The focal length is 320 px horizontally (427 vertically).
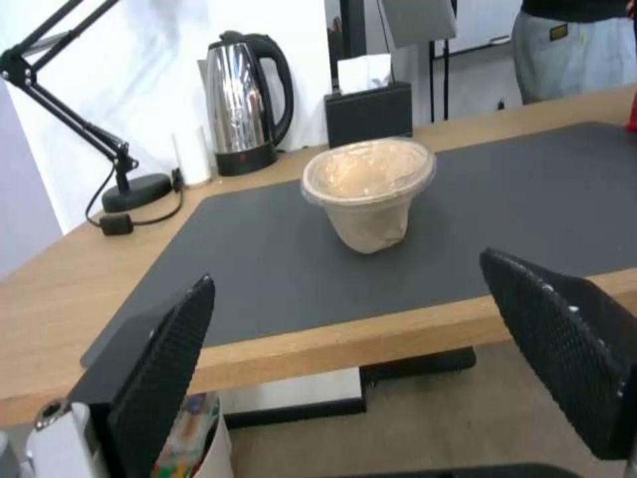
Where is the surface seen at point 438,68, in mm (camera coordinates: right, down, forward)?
(1084, -1235, 2913)

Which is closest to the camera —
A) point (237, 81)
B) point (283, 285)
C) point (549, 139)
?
point (283, 285)

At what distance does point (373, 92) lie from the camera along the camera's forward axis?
75.6cm

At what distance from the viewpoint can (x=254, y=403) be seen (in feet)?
4.345

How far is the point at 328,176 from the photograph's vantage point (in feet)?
1.429

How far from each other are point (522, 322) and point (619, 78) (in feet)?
4.573

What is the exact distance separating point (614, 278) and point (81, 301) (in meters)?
0.560

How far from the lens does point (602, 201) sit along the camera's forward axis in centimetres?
37.9

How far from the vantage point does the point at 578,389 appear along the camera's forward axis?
0.259ft

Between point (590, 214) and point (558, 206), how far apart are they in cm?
3.2

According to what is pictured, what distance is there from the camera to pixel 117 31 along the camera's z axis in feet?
2.713

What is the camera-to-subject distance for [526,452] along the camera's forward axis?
3.587 ft

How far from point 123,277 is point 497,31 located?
10.424 feet

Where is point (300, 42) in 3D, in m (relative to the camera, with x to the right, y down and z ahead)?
(-0.047, -0.402, 0.831)

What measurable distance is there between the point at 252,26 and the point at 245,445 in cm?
107.9

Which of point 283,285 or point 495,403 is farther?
point 495,403

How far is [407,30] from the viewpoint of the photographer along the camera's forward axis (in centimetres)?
198.8

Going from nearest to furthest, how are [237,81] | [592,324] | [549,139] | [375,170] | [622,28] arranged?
[592,324] < [375,170] < [549,139] < [237,81] < [622,28]

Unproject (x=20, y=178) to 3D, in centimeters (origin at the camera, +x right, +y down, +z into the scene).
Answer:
(-82.7, -15.0, 88.8)

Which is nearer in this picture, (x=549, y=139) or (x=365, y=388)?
(x=549, y=139)

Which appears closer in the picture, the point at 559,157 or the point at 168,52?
the point at 559,157

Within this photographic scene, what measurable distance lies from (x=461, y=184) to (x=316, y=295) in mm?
298

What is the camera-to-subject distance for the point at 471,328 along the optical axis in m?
0.259
